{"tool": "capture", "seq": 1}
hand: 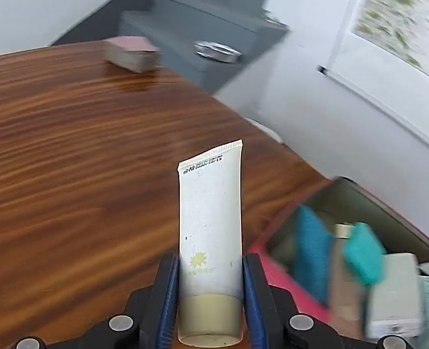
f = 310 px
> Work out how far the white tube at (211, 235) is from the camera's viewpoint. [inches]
4.5 in.
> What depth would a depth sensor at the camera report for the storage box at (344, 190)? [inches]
About 12.7 in from the camera.
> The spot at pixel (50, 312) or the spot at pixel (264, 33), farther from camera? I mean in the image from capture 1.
The spot at pixel (264, 33), by depth.
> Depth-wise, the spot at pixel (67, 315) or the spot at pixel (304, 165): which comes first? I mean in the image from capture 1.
I'd say the spot at pixel (67, 315).
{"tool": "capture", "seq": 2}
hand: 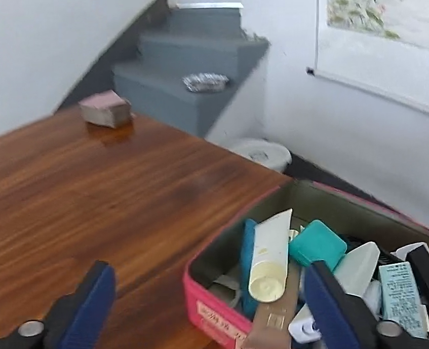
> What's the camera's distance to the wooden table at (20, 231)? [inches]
Depth: 13.6 in.
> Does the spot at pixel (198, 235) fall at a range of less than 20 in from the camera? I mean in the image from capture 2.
Yep.
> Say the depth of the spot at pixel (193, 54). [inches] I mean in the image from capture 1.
52.2 in from the camera.
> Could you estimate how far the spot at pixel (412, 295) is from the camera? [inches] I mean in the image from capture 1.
It's 7.3 in away.
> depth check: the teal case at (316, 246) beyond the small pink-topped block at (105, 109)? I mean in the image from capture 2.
Nope.
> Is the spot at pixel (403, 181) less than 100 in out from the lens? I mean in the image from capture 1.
Yep.
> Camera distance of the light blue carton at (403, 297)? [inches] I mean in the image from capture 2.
Around 6.6 in.
